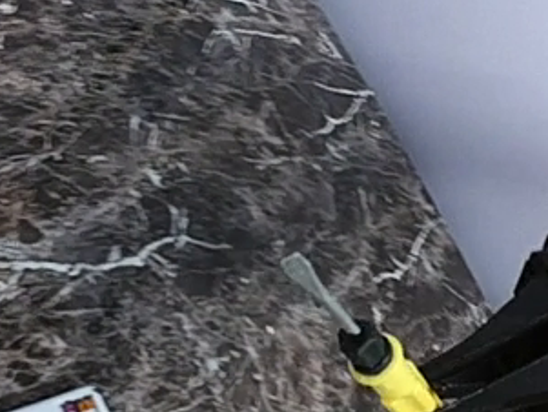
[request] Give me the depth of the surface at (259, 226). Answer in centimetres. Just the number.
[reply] 49.7
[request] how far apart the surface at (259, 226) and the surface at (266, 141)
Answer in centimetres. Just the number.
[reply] 9.2
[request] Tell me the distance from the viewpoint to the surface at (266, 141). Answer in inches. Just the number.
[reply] 21.7
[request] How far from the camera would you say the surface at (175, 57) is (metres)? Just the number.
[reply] 0.513
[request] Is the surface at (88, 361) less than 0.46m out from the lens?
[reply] yes
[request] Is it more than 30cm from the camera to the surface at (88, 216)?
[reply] yes
